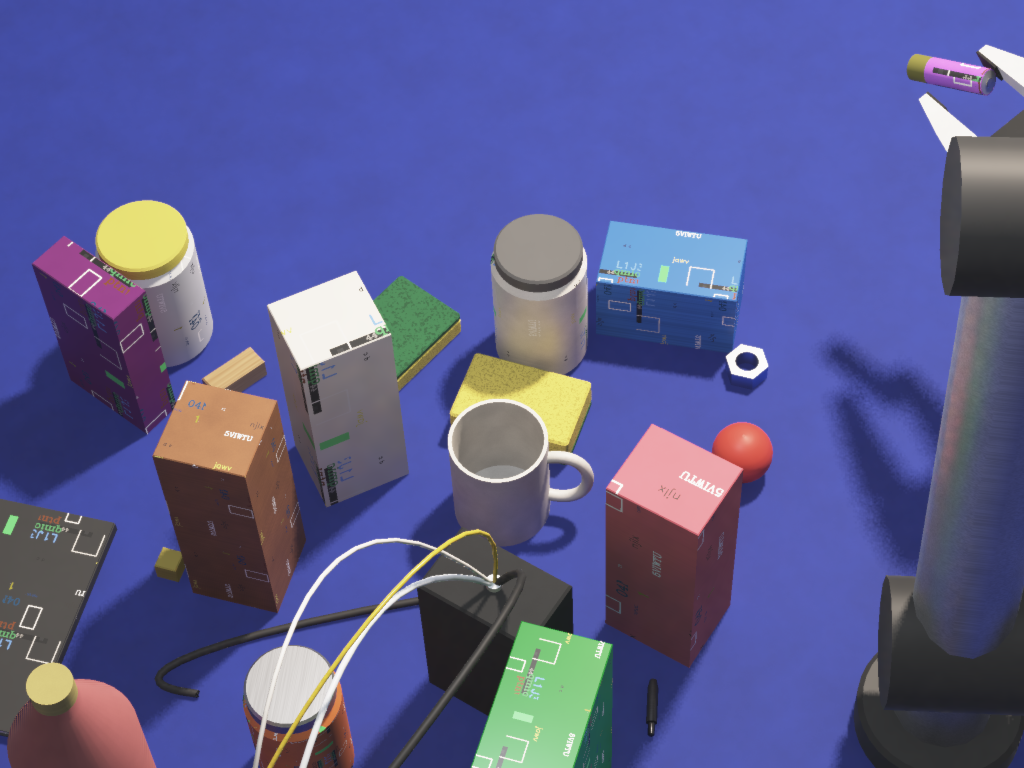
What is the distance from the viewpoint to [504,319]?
73.78 inches

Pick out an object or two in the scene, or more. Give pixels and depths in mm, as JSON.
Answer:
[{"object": "battery", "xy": [951, 74], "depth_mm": 1740}, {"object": "box", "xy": [670, 286], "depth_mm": 1887}]

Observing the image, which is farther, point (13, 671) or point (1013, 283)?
point (13, 671)

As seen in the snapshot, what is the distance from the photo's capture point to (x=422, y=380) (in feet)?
6.342

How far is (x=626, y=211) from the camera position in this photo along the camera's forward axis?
6.670ft

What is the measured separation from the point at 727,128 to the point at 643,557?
1.848ft

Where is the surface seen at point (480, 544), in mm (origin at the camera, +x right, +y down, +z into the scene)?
(-23, 119, 1656)

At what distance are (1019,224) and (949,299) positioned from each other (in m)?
0.675

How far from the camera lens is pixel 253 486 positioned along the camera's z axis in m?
1.664

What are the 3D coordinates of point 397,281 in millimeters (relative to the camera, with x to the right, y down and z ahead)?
(-100, -90, 1965)

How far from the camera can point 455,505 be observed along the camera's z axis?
1834mm

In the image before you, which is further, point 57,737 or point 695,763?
point 695,763

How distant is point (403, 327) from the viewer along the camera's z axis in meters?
1.936

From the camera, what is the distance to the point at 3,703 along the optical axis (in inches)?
69.12

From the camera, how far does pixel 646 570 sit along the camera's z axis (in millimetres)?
1684

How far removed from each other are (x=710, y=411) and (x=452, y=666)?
13.63 inches

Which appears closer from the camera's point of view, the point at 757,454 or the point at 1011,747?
the point at 1011,747

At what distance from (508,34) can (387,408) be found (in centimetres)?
52.5
